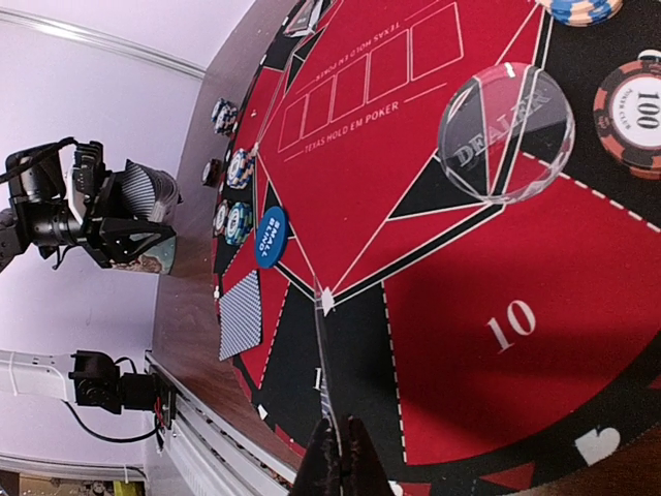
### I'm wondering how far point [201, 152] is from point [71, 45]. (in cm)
~57 cm

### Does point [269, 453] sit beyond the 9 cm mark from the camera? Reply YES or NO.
YES

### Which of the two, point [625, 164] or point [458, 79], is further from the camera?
Point [458, 79] is the farther one.

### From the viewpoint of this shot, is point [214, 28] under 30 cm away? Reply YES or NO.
NO

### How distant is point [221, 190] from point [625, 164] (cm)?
roughly 39 cm

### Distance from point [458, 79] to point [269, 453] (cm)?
approx 27 cm

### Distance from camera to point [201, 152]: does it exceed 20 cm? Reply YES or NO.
YES

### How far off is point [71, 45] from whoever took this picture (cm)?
Roughly 62 cm from the viewpoint.

